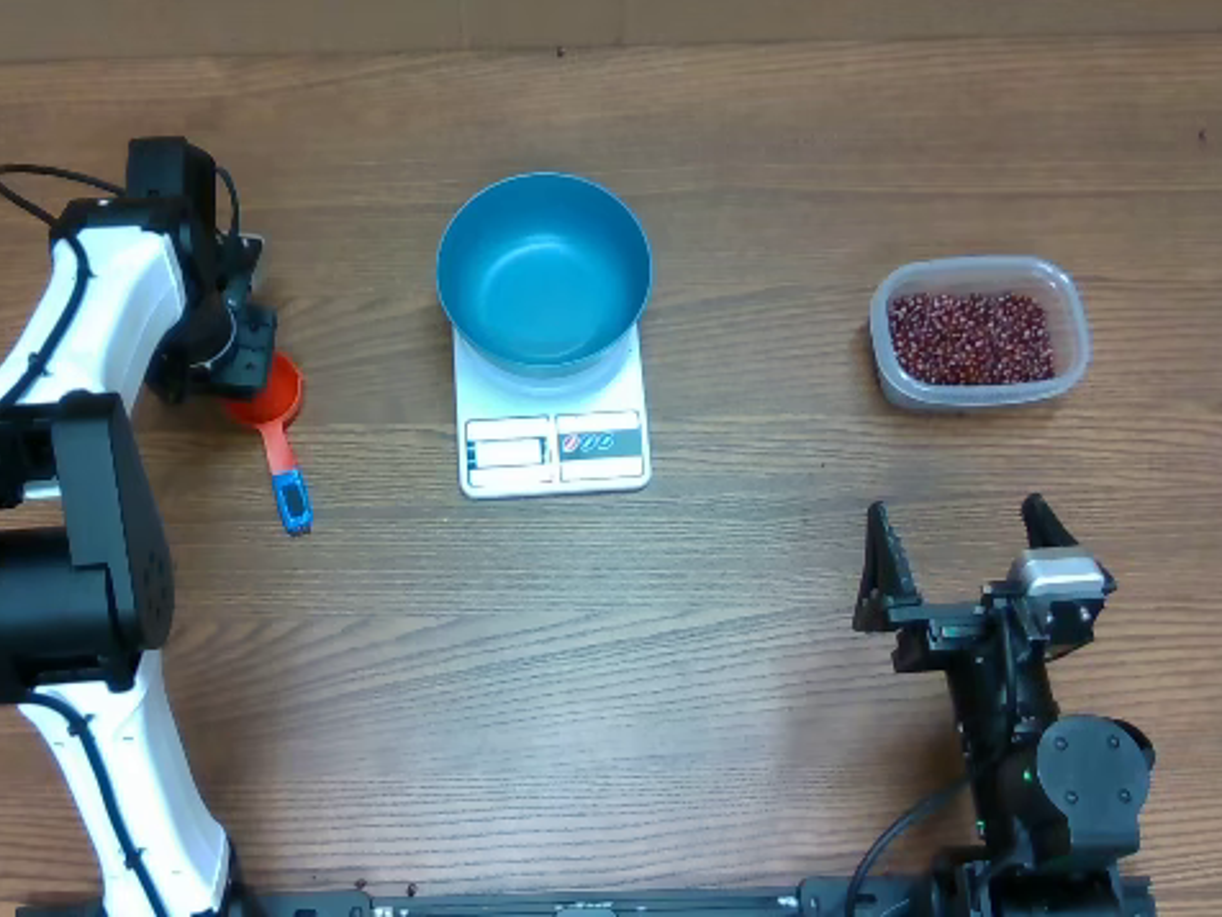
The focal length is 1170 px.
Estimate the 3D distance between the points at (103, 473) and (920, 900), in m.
0.547
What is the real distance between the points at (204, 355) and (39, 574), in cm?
32.1
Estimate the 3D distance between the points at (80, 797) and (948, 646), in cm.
48.7
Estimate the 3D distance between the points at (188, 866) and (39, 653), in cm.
17.9
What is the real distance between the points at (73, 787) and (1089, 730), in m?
0.519
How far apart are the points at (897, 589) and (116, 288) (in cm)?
47.5
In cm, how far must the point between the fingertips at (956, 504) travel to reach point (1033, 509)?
4.8
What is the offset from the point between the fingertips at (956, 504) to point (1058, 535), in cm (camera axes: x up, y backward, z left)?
-1.8, 3.1, -5.2
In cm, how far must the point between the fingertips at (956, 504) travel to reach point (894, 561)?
7.2
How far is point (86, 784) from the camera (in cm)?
59.6
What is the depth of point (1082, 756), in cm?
59.1
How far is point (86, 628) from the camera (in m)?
0.530
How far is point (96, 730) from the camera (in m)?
0.574
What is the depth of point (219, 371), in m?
0.858
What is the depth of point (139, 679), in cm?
57.2
